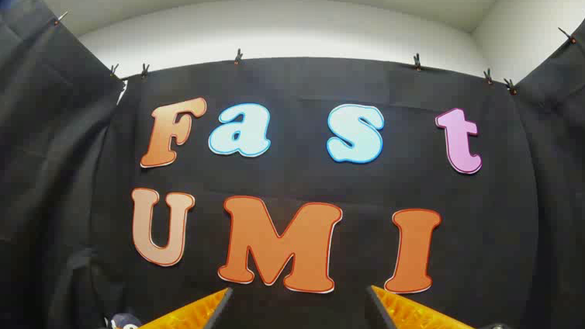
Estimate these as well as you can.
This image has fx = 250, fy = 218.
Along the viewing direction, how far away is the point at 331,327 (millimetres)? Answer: About 597 mm.
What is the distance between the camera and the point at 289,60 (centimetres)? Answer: About 109.3 cm from the camera.
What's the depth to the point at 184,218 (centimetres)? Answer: Roughly 81.2 cm.
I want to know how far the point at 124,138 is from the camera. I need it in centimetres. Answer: Around 103.9 cm.
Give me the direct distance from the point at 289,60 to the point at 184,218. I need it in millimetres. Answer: Around 886 mm.
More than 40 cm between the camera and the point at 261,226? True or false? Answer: true
